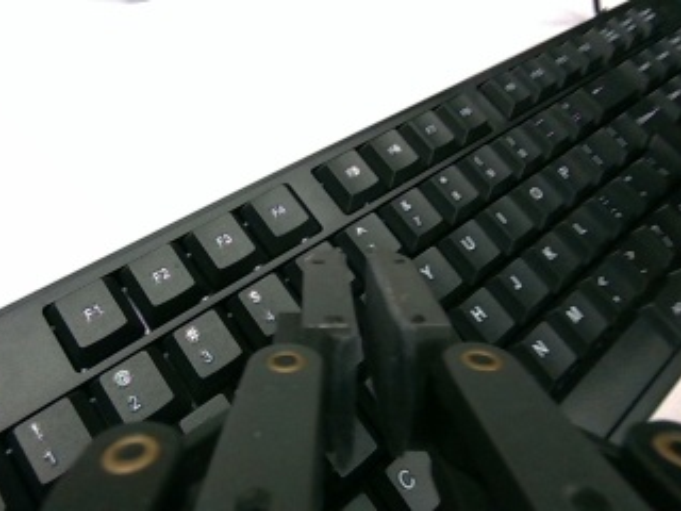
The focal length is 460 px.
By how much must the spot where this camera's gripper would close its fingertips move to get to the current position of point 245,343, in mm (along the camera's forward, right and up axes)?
(5, -28, -15)

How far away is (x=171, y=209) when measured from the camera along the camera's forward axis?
0.497ft

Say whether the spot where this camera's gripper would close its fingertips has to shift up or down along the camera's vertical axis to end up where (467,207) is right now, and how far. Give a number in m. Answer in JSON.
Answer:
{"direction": "up", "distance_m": 0.023}

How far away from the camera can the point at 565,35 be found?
221 mm

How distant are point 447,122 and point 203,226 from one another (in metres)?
0.10

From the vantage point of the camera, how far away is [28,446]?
95 mm

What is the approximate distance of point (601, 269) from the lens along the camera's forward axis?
159mm

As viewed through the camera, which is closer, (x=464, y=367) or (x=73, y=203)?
(x=464, y=367)

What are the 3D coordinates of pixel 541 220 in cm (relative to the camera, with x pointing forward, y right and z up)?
(16.2, 6.9, 1.2)

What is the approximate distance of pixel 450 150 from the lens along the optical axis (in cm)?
16.6

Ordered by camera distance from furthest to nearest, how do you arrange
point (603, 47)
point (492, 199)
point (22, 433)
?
point (603, 47) > point (492, 199) > point (22, 433)

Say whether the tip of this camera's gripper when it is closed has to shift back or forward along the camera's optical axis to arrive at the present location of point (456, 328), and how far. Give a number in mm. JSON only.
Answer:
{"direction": "forward", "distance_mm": 21}

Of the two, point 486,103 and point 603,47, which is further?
point 603,47

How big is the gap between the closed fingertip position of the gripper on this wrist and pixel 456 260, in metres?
0.05

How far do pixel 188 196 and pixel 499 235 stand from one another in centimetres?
10.5

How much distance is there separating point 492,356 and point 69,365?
3.77 inches

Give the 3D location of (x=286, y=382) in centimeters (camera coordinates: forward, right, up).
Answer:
(6.2, -0.7, -1.7)

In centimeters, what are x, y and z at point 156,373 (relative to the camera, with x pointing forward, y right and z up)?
(10.8, -4.4, -2.8)

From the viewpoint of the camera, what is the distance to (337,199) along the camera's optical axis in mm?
147

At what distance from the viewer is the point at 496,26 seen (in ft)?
0.81

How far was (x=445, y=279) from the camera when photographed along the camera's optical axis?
0.460 feet

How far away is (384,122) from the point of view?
0.544 feet

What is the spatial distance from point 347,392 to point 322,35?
0.18m

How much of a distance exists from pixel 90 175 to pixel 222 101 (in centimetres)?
5.8

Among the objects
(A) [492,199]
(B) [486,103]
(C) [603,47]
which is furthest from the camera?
(C) [603,47]

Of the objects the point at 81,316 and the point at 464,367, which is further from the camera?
the point at 81,316

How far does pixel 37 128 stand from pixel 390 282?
13.9 cm
